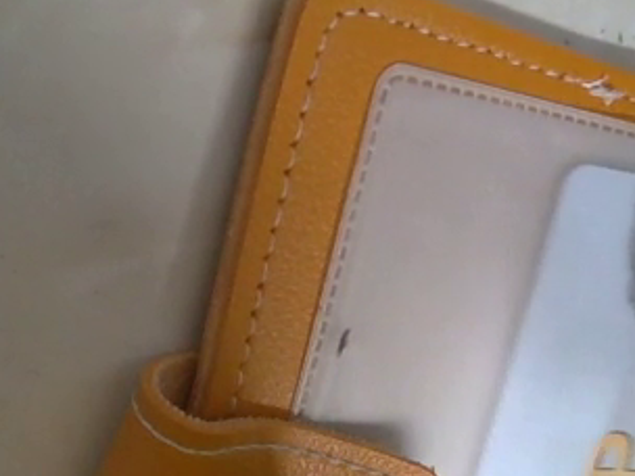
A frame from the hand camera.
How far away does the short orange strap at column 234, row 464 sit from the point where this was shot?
Looks like 3.3 inches.
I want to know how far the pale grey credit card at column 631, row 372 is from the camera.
4.7 inches, roughly.
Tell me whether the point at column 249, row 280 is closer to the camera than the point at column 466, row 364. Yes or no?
yes
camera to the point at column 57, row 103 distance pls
Around 2.8 inches.
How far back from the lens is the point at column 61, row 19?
The camera is 2.7 inches from the point at column 61, row 19.
